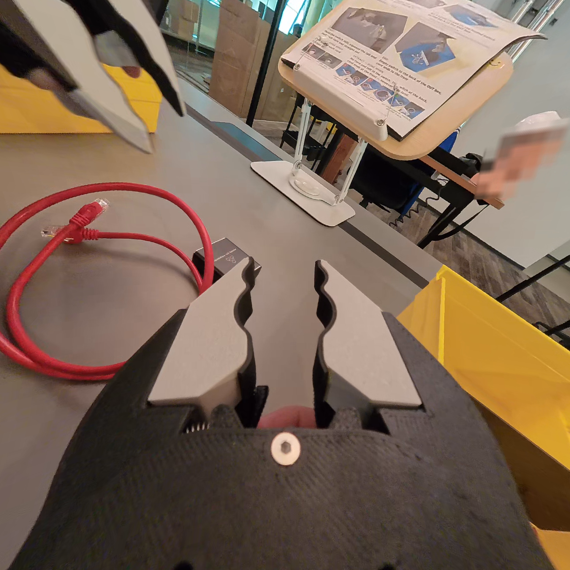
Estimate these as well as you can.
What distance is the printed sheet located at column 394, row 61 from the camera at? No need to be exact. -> 40 cm
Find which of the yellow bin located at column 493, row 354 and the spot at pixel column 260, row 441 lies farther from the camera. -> the yellow bin located at column 493, row 354
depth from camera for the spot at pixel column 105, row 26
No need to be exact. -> 17 cm
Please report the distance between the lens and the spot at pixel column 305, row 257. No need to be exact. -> 37 cm
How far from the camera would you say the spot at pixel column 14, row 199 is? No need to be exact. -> 23 cm
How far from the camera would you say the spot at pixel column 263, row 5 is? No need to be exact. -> 411 cm
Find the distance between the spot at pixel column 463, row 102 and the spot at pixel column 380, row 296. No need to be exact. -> 31 cm
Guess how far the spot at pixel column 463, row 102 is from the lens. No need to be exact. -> 36 cm
